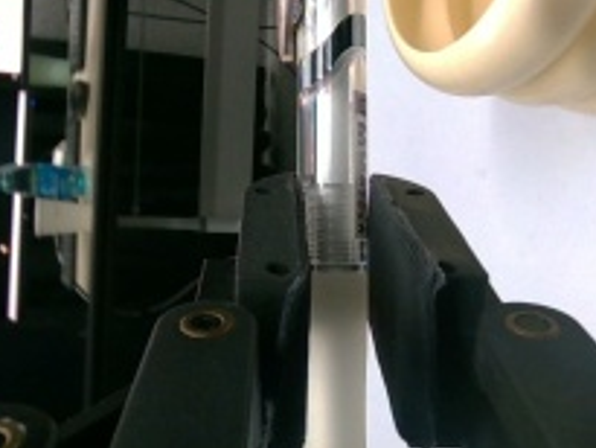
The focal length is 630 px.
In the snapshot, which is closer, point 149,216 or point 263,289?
point 263,289

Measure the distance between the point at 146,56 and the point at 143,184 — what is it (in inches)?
13.13

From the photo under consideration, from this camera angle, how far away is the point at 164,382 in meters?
0.063

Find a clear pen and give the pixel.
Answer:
(327,187)

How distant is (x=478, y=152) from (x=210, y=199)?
1370mm

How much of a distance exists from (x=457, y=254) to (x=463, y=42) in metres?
0.147

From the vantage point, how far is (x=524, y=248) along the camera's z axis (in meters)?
0.314

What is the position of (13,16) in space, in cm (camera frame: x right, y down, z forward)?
(-58.7, -42.8, 129.0)

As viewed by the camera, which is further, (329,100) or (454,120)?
(454,120)

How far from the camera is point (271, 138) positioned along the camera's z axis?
212.6 centimetres

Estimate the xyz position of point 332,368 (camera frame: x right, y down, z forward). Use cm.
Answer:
(0.5, 2.0, 8.9)

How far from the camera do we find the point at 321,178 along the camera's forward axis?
0.090 meters

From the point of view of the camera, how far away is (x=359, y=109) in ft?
0.303

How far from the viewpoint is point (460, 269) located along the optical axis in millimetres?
77

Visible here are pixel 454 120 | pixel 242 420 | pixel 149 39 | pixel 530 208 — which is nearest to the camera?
pixel 242 420

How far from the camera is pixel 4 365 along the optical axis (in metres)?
1.438

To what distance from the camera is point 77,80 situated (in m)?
1.196

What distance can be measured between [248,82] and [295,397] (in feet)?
5.539
